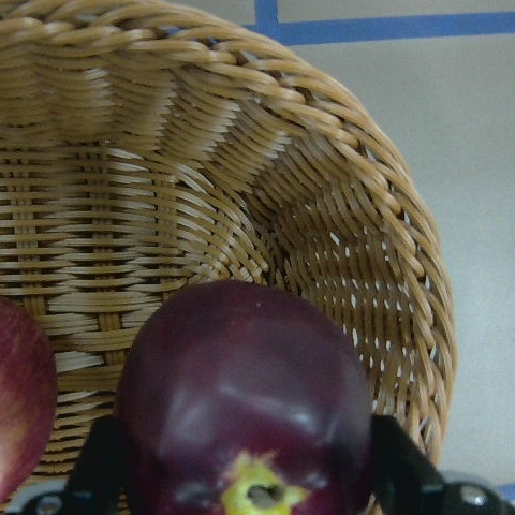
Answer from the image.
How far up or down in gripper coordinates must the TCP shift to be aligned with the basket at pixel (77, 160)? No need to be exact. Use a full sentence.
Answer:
The up/down offset of the basket at pixel (77, 160) from the tool axis, in the end effector's frame, is 9 cm up.
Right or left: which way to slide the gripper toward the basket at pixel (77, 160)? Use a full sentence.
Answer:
The basket at pixel (77, 160) lies to the gripper's left.
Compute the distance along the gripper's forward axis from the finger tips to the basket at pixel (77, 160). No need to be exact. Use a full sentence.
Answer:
The gripper's remaining advance to be level with the basket at pixel (77, 160) is 6 cm.
